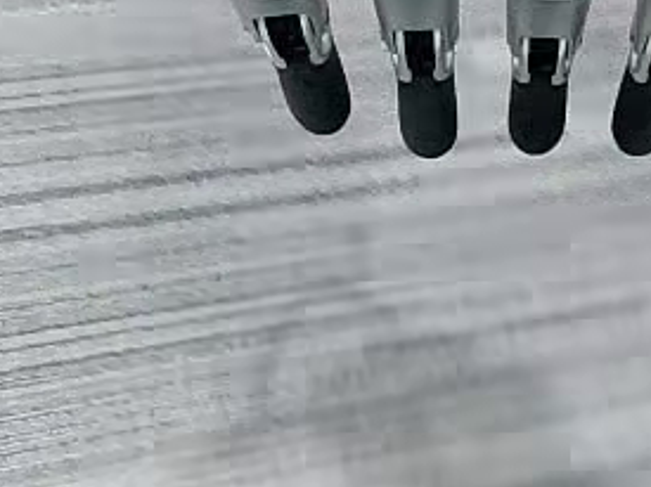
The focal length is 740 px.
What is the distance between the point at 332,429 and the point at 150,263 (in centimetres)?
16.5

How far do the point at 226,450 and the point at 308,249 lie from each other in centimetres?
14.2

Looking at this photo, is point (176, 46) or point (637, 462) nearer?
point (637, 462)

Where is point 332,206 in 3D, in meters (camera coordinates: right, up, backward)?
(0.006, 0.025, -0.529)

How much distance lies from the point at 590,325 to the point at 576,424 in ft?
0.229

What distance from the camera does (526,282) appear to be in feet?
1.645

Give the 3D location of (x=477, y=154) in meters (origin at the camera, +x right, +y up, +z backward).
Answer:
(0.110, 0.065, -0.533)

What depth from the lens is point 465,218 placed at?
20.43 inches

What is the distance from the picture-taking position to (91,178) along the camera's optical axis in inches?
21.58

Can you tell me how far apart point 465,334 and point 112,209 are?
252mm

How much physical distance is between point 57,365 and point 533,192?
335 millimetres

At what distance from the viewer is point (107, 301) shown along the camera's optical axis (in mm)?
520

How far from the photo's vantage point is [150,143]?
1.817ft

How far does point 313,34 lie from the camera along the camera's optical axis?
150 millimetres

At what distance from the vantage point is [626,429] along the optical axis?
1.527 ft

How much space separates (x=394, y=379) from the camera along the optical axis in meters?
0.490

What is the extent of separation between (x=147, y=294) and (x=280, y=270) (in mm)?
86

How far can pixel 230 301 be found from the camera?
1.687 ft

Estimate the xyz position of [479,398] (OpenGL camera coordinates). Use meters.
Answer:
(0.102, -0.104, -0.482)
